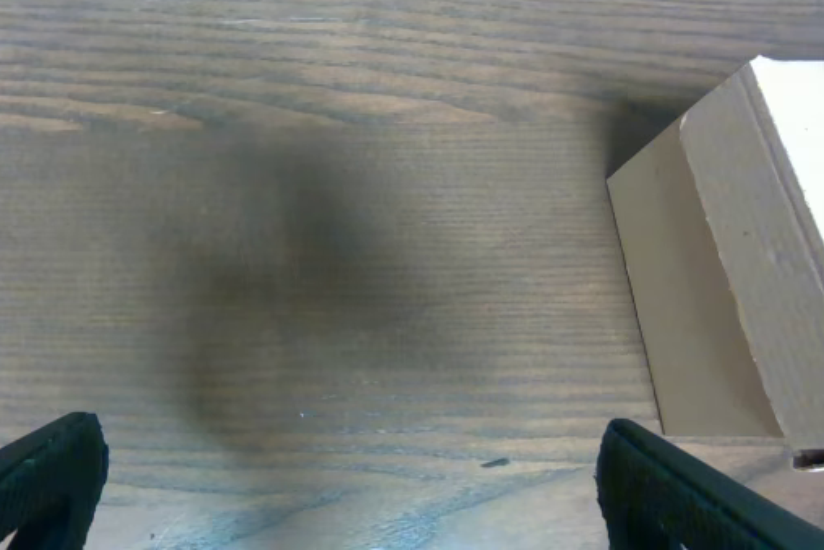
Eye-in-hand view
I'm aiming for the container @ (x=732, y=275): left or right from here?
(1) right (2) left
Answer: 1
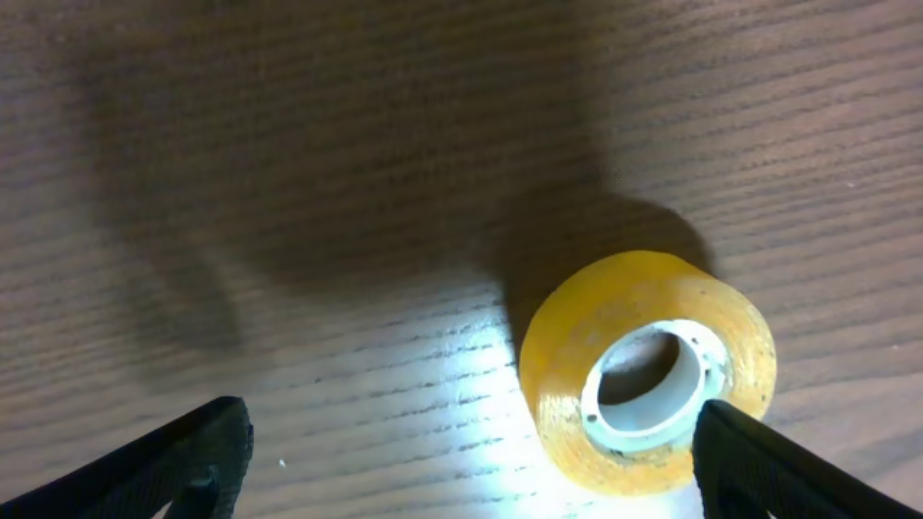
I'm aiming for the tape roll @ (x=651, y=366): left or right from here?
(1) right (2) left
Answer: 1
